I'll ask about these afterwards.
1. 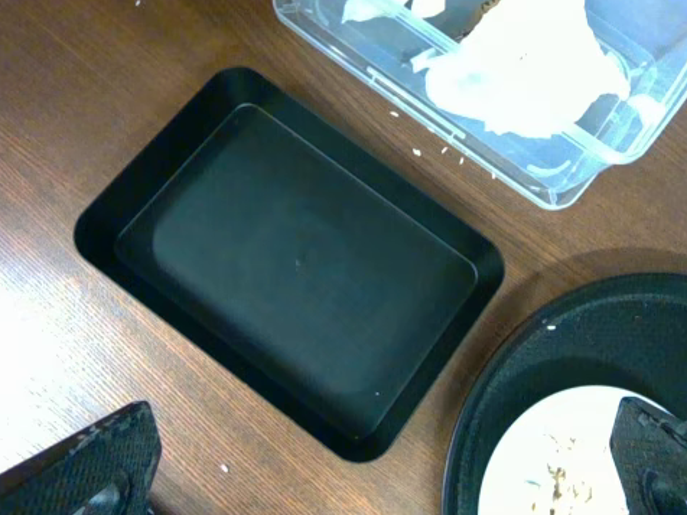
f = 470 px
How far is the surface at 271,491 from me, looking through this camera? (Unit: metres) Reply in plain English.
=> It's roughly 0.345 metres from the lens.
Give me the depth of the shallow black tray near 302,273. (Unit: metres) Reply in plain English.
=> Its depth is about 0.378 metres.
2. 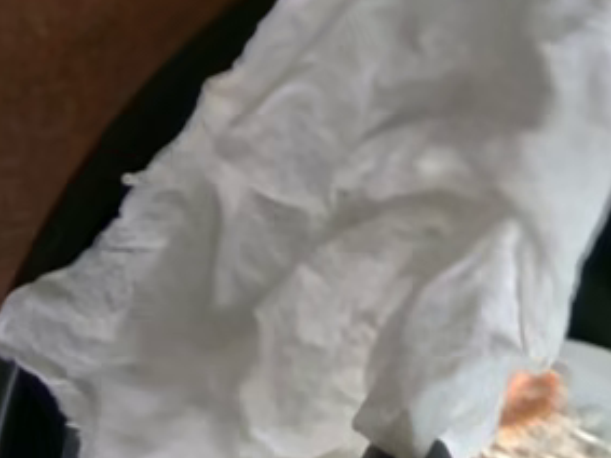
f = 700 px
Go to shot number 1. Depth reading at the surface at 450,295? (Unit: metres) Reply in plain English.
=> 0.373 metres.
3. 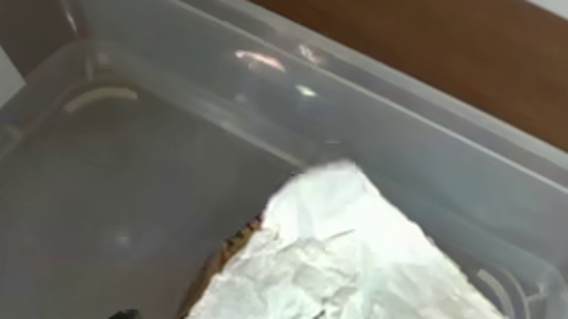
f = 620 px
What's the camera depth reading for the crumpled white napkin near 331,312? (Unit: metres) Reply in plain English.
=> Approximately 0.297 metres.
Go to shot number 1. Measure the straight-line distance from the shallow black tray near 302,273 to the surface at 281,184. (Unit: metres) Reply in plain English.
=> Looks like 0.077 metres.
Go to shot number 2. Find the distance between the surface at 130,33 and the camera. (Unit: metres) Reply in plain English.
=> The surface at 130,33 sits about 0.185 metres away.
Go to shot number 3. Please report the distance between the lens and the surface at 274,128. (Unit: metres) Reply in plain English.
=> It's roughly 0.362 metres from the lens.
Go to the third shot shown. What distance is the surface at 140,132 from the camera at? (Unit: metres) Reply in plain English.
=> Looks like 0.371 metres.
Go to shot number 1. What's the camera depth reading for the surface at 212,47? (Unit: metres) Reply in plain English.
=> The surface at 212,47 sits about 0.426 metres away.
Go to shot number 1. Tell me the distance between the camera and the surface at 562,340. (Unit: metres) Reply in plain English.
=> Its depth is about 0.362 metres.
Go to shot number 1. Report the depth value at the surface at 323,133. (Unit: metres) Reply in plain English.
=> Depth: 0.386 metres.
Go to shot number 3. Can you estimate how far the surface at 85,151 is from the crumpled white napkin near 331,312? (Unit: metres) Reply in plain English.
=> They're about 0.167 metres apart.
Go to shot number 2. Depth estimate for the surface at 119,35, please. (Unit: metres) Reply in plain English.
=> I'd estimate 0.185 metres.
